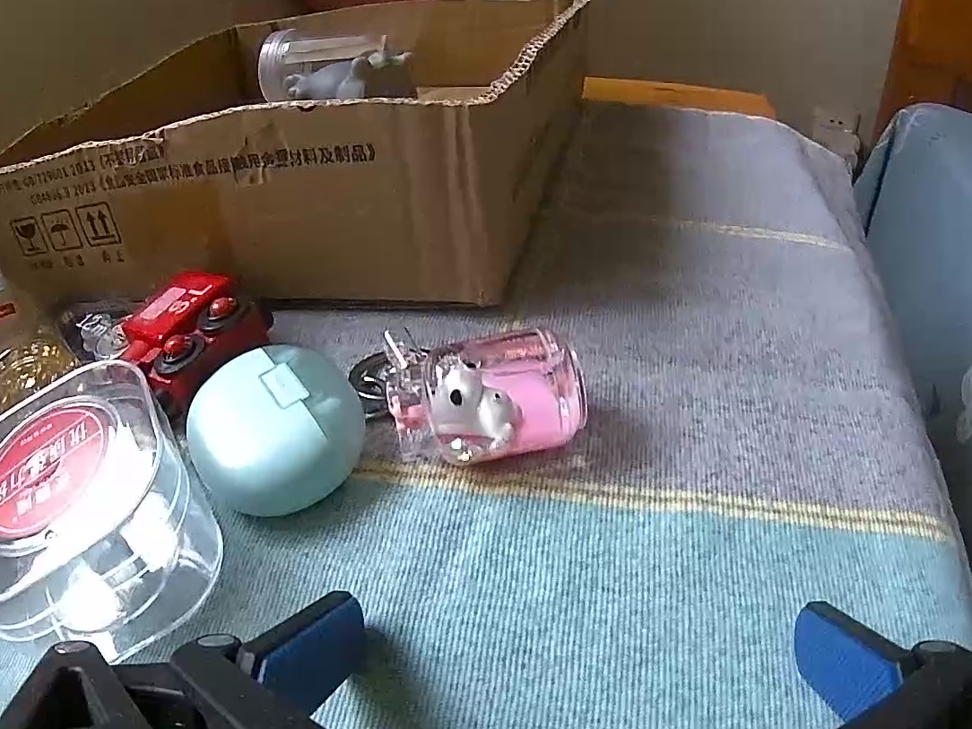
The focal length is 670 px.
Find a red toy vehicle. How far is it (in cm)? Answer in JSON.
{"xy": [193, 325], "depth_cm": 18.8}
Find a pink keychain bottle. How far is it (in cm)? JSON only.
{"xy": [502, 394], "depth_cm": 16.6}
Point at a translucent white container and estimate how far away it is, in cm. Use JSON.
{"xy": [78, 524], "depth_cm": 11.8}
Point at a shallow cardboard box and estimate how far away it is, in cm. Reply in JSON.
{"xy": [317, 200], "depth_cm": 19.1}
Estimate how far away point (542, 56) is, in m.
0.225
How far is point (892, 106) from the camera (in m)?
0.886
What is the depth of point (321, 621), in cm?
11.1
